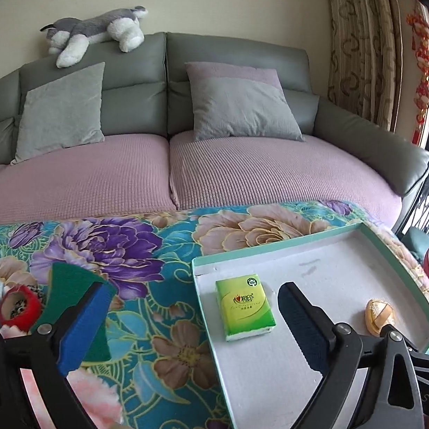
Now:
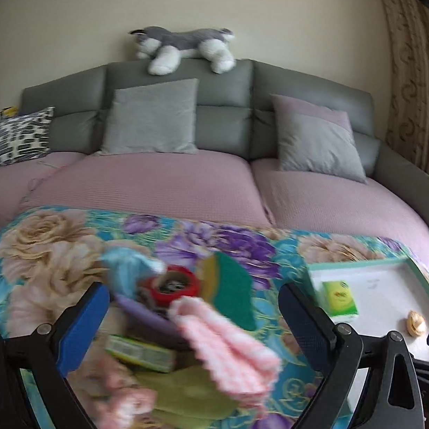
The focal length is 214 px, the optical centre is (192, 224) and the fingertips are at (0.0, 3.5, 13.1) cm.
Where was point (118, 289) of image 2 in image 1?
out of view
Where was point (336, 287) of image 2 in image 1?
[237, 288]
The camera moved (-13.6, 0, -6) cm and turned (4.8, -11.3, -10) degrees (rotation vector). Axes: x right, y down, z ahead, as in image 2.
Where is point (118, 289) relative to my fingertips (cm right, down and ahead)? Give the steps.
Same point in image 1: out of view, so can't triangulate
Estimated depth ~ 22.3 cm
Right of the camera ~ -8.3 cm
Down from the camera ~ 7.3 cm
Offset = (right, down, depth) - fingertips = (-8.3, 7.3, 22.3) - (0.0, 3.5, 13.1) = (-8.3, 3.8, 9.2) cm
Between the fingers? no
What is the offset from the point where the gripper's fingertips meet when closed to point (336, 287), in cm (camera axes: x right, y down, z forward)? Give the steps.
Same point in image 1: (237, 288)
Lens distortion: too large to triangulate
Estimated depth ~ 24.8 cm
Right of the camera ~ 20.7 cm
Down from the camera ~ 9.1 cm
Offset = (right, down, depth) - fingertips = (20.7, 9.1, 24.8) - (0.0, 3.5, 13.1) = (20.7, 5.6, 11.7) cm
Between the fingers? no
